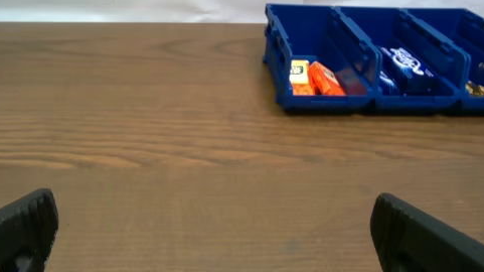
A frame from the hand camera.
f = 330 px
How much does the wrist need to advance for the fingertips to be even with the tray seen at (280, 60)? about 30.3 centimetres
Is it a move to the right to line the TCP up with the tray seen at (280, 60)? yes
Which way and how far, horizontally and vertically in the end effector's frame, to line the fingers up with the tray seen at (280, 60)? 6.8 centimetres to the right and 6.9 centimetres down
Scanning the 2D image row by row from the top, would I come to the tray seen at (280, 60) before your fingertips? yes
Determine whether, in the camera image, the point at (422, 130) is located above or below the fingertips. above
